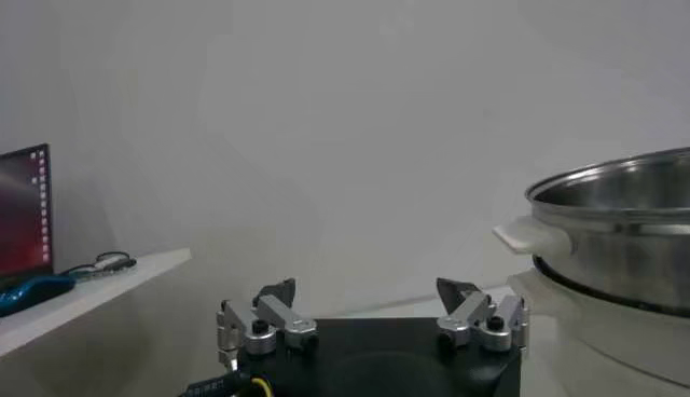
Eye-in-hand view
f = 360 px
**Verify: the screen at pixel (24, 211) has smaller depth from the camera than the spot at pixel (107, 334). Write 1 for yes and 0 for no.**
1

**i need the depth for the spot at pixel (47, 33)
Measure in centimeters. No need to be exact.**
About 74 centimeters from the camera.

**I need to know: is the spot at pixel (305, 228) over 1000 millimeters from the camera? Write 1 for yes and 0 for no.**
0

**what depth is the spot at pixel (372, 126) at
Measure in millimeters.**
It's 666 millimeters away.

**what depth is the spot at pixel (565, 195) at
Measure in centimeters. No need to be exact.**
I'd say 42 centimeters.

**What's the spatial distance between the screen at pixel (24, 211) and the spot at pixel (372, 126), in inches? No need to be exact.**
~27 inches

